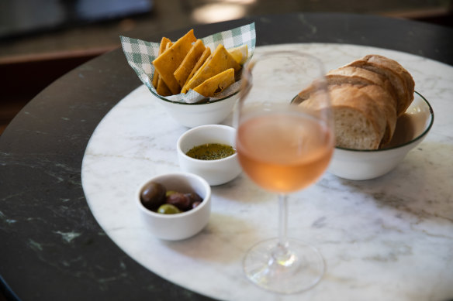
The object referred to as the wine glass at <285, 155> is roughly 209 mm long.
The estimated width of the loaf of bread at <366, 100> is 101 mm.
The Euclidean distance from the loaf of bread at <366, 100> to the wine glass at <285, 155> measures 170 mm.
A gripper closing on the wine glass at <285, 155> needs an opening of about 80 mm.
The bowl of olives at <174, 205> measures 70 mm across.
